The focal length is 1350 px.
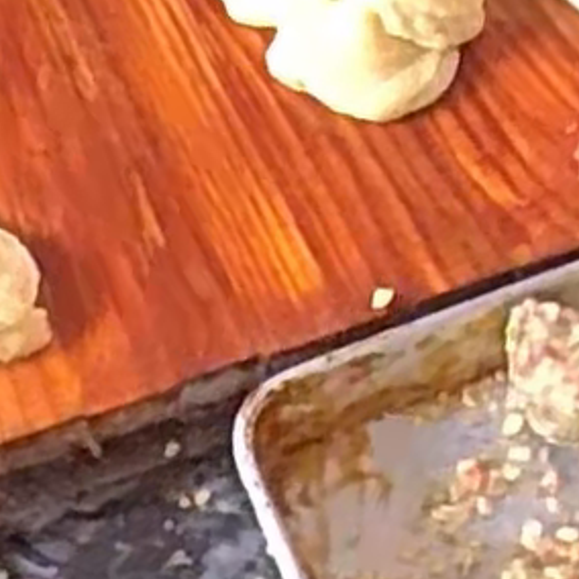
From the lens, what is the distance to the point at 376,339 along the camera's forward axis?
61.5 cm

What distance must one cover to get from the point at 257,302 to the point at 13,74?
20.5 cm

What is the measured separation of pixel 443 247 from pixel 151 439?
167 millimetres

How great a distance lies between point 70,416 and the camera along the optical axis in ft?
1.994

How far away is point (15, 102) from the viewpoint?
2.346 feet

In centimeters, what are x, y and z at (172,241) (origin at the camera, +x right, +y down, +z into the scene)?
(-5.7, -2.3, 65.5)

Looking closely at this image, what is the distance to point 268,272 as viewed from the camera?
2.121ft

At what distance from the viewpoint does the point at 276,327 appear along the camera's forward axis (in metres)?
0.630

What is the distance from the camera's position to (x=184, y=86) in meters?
0.718

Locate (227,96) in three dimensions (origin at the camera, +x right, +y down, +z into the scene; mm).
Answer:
(-33, -103, 718)

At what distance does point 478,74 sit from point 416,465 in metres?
0.219

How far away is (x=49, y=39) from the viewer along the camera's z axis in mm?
738

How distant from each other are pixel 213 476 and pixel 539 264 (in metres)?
0.184

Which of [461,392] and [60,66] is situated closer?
[461,392]

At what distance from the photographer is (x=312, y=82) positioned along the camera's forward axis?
28.16 inches

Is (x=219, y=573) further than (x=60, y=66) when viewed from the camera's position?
No

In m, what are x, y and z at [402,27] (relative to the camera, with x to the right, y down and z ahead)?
(0.059, -0.137, 0.702)

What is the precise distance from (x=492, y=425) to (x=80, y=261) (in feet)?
0.687

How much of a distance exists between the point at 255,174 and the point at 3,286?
0.144m

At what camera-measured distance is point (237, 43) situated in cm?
73.4
